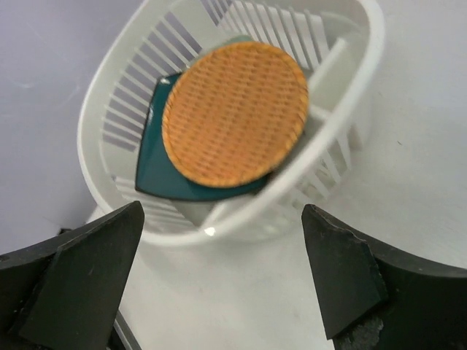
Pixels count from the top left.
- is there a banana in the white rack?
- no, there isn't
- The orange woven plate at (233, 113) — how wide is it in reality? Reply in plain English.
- It measures about 7.0 in.
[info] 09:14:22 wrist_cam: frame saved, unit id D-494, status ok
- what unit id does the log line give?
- the unit id in the log is D-494.
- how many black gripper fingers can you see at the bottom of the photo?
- two
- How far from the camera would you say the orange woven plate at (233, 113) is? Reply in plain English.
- That's 13.2 in.
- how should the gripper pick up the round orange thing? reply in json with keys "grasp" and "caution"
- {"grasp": "pinch it by the rim and lift it straight up", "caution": "go gently and avoid bumping the white rack or dragging what's underneath"}
